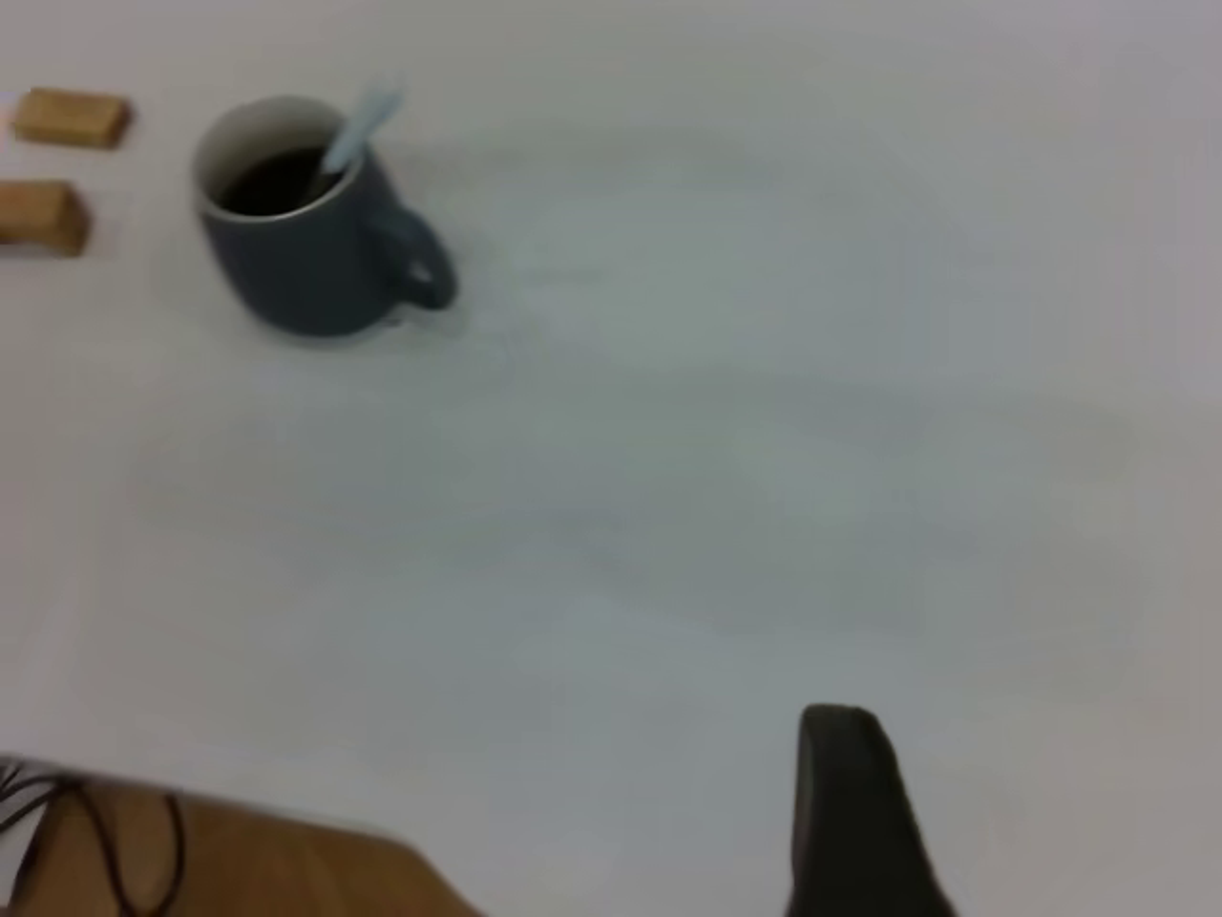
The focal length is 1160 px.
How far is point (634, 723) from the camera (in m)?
0.470
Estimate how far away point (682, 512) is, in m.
0.512
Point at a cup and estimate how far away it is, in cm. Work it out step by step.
Position in the image: (308, 268)
Opposite edges: (236, 290), (384, 173)
Apparent span = √((384 − 236)² + (290 − 173)²) = 189 px
Real span ≈ 8.6 cm
Distance = focal length × real span ÷ apparent span = 1160 × 8.6 ÷ 189 = 52.8 cm
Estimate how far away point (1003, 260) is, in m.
0.565
